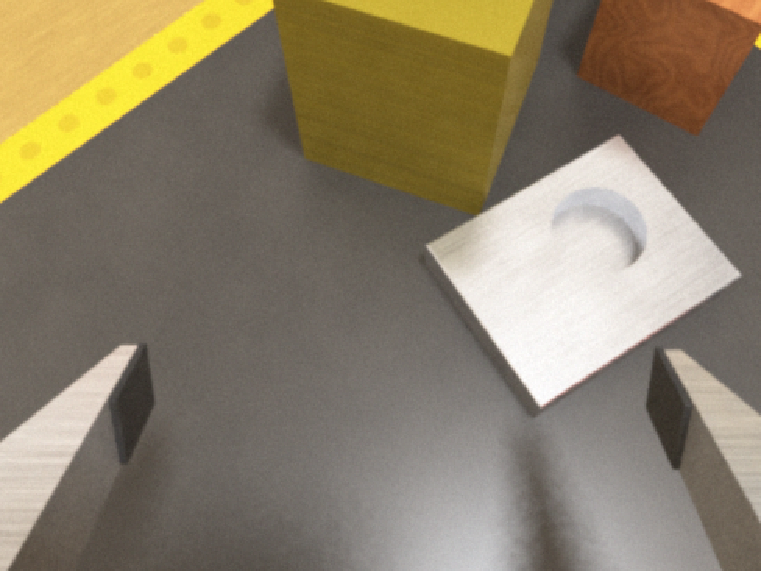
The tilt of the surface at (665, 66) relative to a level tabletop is 90°.
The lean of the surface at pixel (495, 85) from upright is 0°.
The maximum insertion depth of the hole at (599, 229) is 1.2cm.
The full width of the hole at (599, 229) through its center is 3.0cm.
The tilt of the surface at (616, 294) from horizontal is 0°.
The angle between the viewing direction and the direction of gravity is 22°.
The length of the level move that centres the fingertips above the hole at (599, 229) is 9.4cm.
